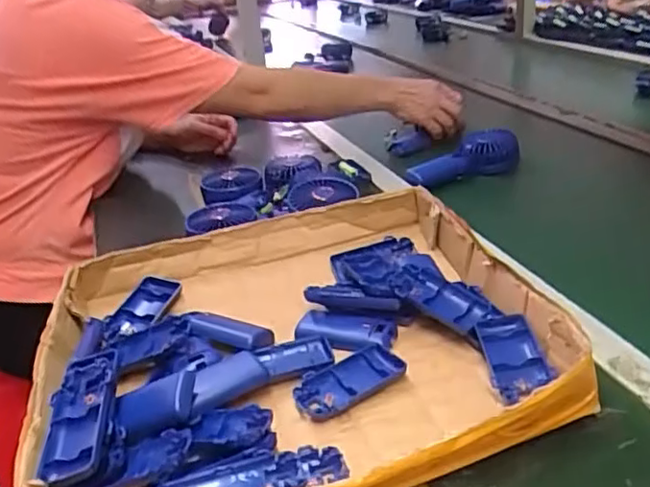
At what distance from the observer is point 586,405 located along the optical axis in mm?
448

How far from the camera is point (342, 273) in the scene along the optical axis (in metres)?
0.656

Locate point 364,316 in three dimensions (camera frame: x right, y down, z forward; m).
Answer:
(0.037, 0.069, 0.585)

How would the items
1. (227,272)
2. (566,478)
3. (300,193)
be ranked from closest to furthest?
(566,478), (227,272), (300,193)

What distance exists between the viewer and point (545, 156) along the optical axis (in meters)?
1.016

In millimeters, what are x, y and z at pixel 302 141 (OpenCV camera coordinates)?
(-38, -179, 1091)

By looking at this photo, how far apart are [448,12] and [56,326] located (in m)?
1.487

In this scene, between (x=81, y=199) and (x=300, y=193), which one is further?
(x=81, y=199)

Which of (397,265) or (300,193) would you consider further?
(300,193)

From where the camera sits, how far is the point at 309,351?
0.566m

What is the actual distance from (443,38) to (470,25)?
0.173 m

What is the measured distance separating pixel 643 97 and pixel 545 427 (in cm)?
93.9

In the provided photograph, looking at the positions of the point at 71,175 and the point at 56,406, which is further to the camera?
the point at 71,175

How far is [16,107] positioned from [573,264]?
3.156 ft

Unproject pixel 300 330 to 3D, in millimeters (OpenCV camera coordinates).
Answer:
(-23, 82, 585)

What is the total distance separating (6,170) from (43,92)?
0.130m

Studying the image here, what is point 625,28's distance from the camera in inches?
54.70

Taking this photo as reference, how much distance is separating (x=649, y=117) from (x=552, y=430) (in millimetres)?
965

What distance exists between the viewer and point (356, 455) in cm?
46.4

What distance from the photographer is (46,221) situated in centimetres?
89.2

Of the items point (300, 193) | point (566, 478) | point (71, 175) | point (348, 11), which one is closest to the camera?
point (566, 478)

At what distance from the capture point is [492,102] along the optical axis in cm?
109.2

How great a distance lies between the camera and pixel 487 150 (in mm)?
898
